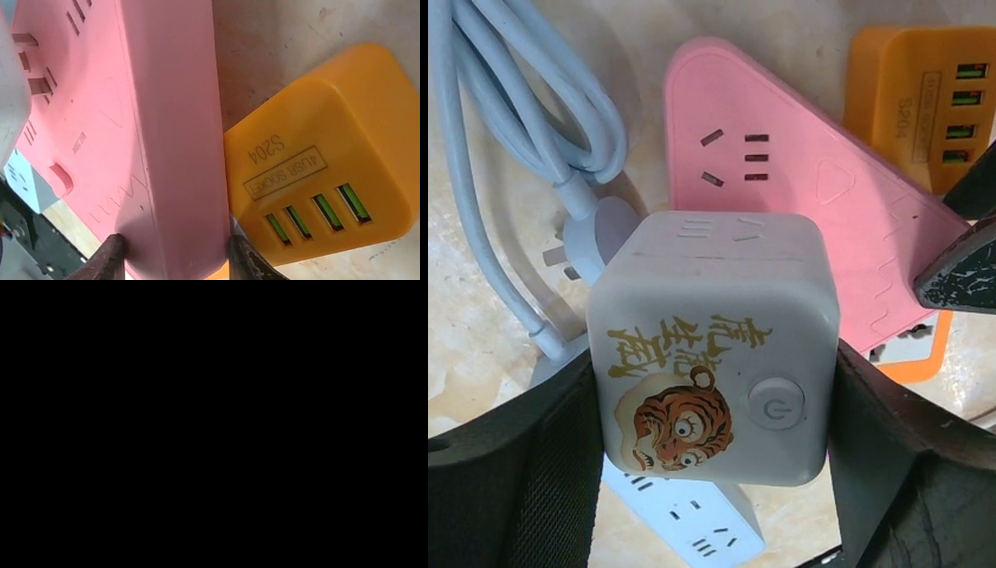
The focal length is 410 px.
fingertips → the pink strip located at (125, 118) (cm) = 6
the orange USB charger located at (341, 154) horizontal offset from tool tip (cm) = 4 right
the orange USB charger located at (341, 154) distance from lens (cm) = 10
